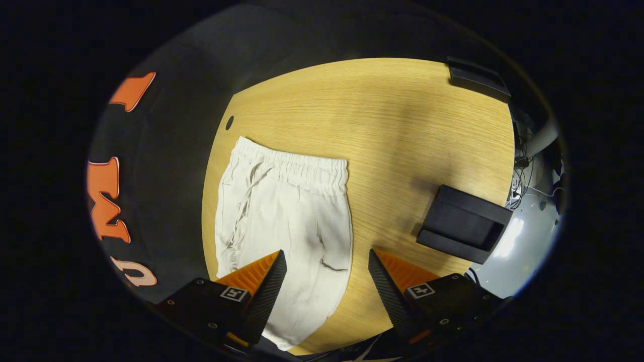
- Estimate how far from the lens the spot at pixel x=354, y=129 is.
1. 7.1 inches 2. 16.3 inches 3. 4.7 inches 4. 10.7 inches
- 1. 7.1 inches
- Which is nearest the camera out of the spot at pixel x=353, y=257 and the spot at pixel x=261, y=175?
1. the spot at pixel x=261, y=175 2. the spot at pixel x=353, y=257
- 2. the spot at pixel x=353, y=257
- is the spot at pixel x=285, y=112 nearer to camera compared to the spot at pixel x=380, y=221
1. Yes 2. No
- 2. No
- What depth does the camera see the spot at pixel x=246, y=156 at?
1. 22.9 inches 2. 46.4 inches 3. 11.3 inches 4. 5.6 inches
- 3. 11.3 inches
